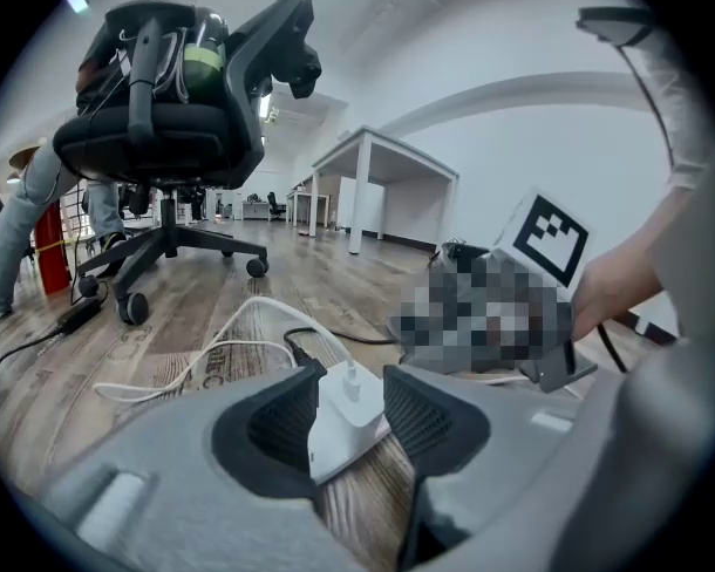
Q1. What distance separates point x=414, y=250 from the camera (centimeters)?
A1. 161 cm

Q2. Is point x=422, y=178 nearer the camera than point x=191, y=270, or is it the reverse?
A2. point x=191, y=270

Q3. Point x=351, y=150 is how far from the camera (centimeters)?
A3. 101 cm

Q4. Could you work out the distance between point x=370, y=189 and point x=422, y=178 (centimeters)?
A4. 93 cm

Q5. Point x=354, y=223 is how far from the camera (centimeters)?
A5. 102 cm

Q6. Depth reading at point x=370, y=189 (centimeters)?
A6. 229 cm

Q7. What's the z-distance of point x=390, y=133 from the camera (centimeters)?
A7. 183 cm

